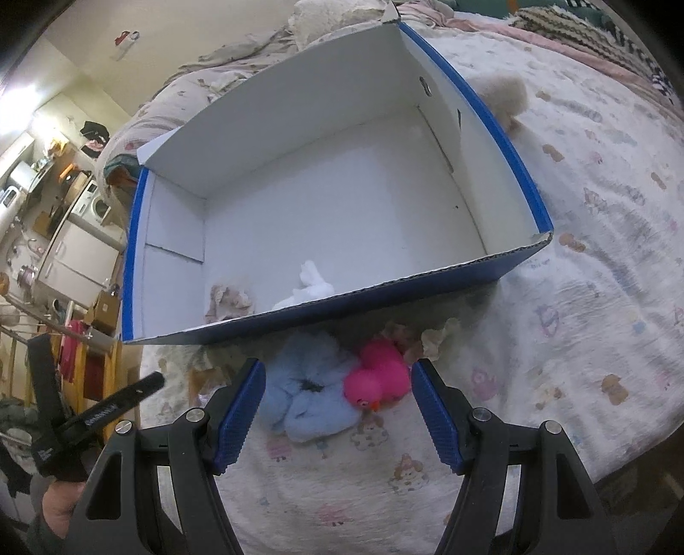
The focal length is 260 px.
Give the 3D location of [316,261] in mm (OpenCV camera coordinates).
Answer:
(-23, -34, 255)

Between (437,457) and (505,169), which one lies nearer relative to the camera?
(505,169)

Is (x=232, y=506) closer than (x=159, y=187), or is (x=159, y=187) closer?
(x=232, y=506)

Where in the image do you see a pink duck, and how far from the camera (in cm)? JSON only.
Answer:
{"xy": [380, 375], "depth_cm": 16.3}

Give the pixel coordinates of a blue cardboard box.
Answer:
(492, 273)

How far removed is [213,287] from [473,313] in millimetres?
281

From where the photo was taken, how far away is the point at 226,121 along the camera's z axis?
0.724ft

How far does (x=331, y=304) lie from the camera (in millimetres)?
137

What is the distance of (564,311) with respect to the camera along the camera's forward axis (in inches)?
5.86

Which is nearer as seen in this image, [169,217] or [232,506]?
[232,506]

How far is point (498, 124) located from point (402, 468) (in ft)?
0.754

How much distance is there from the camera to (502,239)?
0.152 m

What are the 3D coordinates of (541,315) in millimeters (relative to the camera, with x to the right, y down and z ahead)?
(151, 15, 156)

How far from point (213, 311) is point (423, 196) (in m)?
0.264

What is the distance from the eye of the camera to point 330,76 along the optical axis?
193 millimetres

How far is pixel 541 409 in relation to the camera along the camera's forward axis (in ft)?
0.449

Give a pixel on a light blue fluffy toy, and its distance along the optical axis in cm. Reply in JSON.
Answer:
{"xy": [308, 392], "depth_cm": 18.3}

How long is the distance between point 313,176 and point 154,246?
201mm

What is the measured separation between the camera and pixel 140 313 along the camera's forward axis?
213 millimetres

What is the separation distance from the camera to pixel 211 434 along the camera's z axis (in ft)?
0.218
